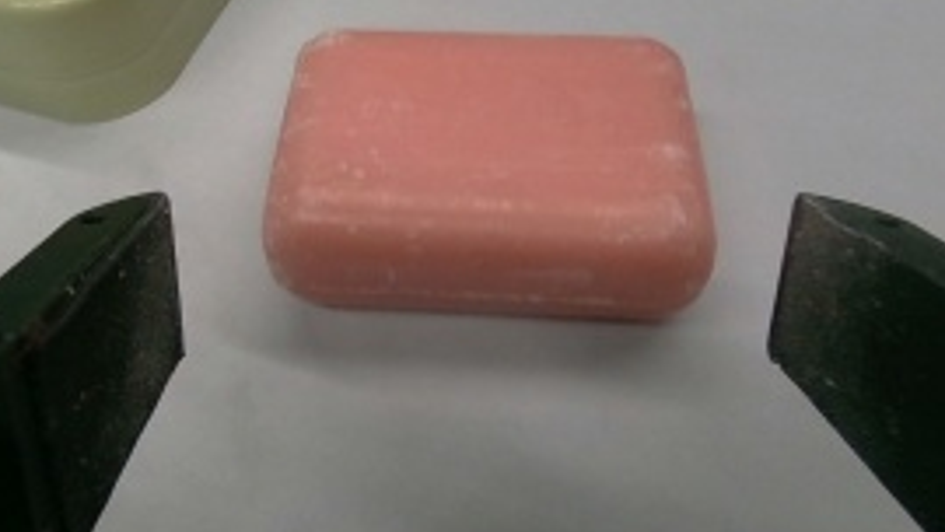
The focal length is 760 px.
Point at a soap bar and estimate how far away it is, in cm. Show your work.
Location: (484, 169)
Opposite edges: (273, 166), (706, 181)
Size in pixels = sqrt((706 - 273)**2 + (181 - 166)**2) = 433 px
Physical size ~ 7.4 cm
Distance from the camera = focal length * physical size / size in pixels = 760 * 7.4 / 433 = 13.0 cm
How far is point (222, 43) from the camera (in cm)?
19.1
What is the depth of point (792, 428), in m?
0.132
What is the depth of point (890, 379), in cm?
7.8
